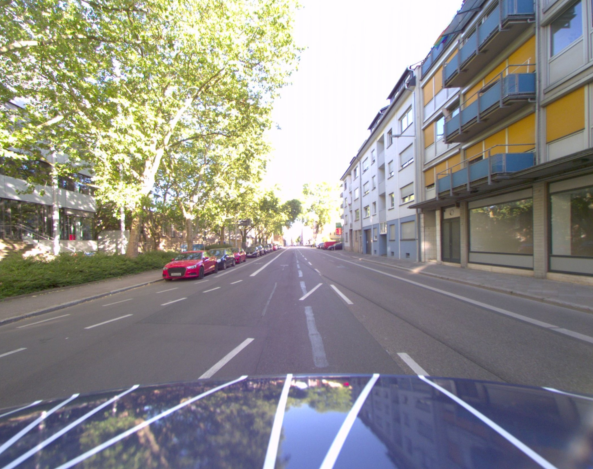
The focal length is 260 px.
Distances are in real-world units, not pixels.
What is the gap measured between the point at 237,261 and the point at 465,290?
667 inches

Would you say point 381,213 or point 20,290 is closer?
point 20,290

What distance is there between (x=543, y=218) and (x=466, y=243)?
408 cm

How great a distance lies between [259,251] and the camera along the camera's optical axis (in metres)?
33.7

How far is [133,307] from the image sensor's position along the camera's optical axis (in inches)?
291

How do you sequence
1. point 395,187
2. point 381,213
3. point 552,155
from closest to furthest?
point 552,155
point 395,187
point 381,213

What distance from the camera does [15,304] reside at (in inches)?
298

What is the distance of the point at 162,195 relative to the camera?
128ft

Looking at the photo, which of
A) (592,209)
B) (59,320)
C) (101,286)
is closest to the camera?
(59,320)

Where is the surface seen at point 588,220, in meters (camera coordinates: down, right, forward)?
(-0.66, 14.47, 13.11)

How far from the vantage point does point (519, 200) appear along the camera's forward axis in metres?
10.2

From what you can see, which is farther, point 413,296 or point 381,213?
point 381,213

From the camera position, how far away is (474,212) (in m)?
13.0

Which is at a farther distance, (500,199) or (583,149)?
(500,199)

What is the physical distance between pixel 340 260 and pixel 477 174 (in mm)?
14763

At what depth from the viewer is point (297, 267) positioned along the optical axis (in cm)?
1791

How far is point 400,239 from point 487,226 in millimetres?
8098

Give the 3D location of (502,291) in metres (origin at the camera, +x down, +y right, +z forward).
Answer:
(1.83, 6.50, 8.20)

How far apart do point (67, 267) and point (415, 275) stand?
15974 mm

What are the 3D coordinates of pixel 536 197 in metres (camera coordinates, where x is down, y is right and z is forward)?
(-1.27, 8.52, 9.38)

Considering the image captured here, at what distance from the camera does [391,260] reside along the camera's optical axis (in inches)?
832

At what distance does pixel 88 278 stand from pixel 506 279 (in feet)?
56.1

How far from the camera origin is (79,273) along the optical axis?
34.4 feet
